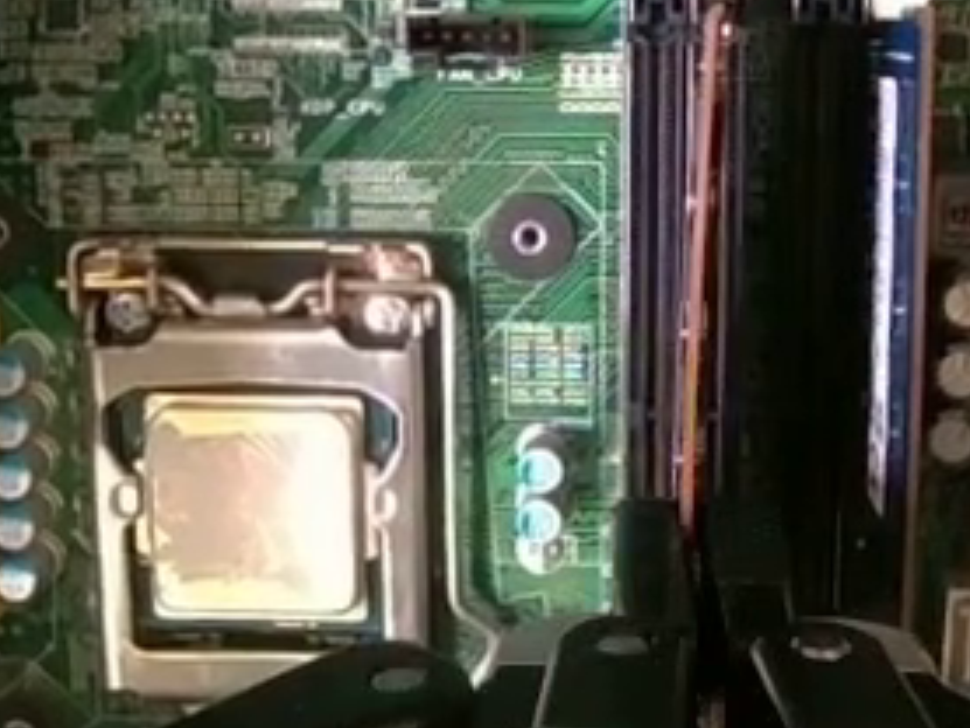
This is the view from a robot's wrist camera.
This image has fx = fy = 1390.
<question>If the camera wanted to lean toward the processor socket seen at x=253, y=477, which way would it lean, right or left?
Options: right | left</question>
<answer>left</answer>
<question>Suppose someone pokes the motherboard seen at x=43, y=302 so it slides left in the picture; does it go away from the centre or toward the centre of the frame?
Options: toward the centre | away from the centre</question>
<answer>away from the centre</answer>
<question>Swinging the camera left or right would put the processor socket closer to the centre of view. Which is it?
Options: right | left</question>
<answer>left</answer>
